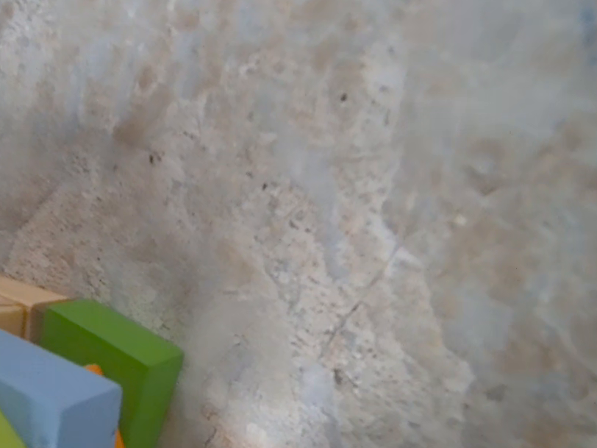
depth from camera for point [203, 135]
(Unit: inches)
~4.2 inches
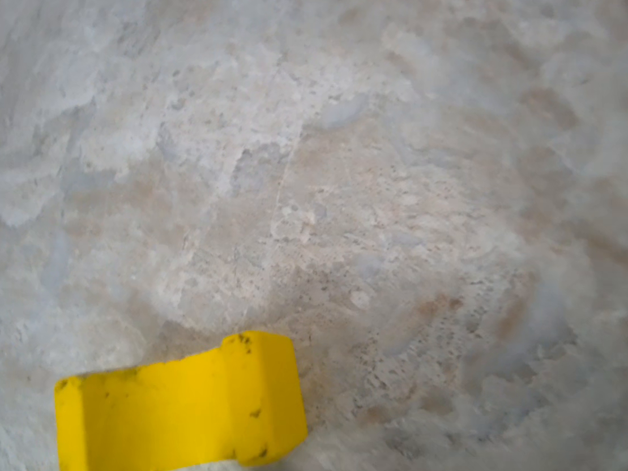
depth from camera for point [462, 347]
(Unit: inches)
~4.0 inches
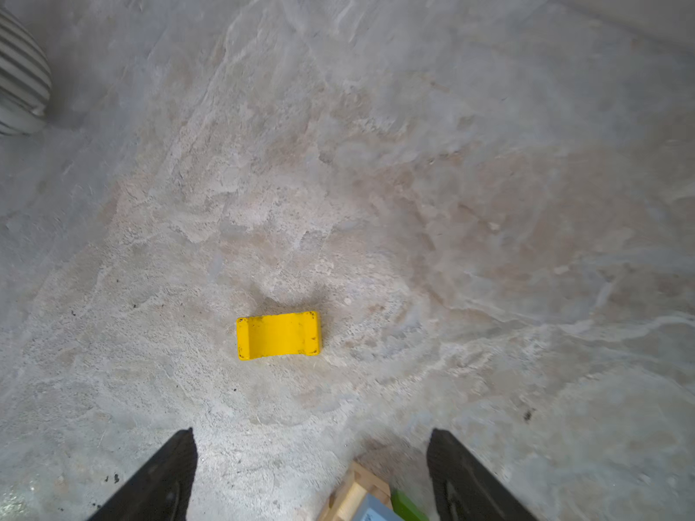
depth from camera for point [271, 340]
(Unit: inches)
~8.3 inches
